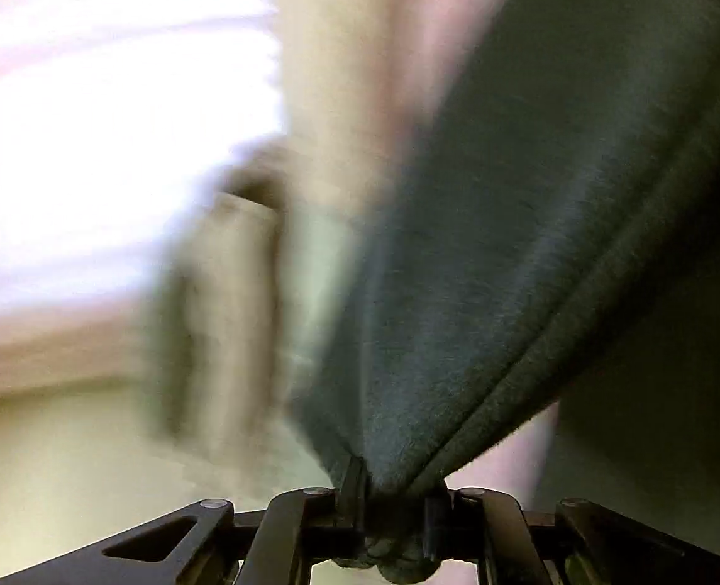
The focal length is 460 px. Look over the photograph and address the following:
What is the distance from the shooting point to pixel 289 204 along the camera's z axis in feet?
2.103

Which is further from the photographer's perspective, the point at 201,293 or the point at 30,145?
the point at 30,145

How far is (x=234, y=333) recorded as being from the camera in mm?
694

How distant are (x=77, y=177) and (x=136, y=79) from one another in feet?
1.143

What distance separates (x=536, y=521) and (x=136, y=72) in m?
1.472

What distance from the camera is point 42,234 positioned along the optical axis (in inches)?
50.20

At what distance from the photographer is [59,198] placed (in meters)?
1.245

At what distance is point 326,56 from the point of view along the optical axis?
0.478 meters

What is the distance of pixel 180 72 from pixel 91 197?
46.8 centimetres

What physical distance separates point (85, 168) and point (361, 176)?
44.79 inches

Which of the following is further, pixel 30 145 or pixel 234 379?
pixel 30 145

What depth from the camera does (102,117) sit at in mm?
1193

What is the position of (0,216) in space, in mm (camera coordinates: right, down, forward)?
(-1166, -292, 1184)

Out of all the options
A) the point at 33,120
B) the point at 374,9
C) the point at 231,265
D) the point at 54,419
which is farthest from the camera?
the point at 54,419

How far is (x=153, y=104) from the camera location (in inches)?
48.55

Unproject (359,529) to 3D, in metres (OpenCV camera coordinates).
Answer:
(0.000, 0.048, 0.086)

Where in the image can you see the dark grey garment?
(551, 237)

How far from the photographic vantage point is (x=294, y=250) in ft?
2.144
